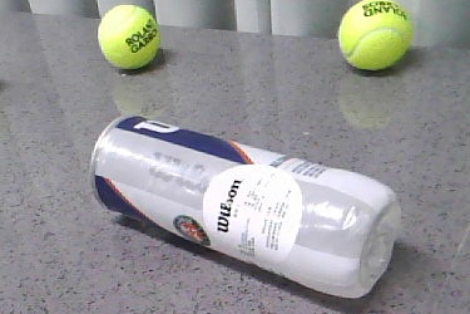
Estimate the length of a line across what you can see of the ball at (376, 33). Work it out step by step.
True size ≈ 6.9 cm
Endpoints: (337, 33), (412, 33)
Size in pixels = 412 − 337 = 75 px
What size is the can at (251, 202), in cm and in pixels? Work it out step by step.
True size ≈ 21.2 cm
Endpoints: (94, 150), (392, 250)
Size in pixels = √((392 − 94)² + (250 − 150)²) = 314 px
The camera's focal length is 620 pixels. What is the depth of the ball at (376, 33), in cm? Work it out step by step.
Depth = focal length × true size ÷ size in pixels = 620 × 6.9 ÷ 75 = 57.0 cm
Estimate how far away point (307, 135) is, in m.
0.544
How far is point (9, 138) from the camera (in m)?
0.615
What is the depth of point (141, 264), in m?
0.437
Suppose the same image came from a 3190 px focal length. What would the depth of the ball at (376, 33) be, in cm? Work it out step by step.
Depth = focal length × true size ÷ size in pixels = 3190 × 6.9 ÷ 75 = 293.5 cm
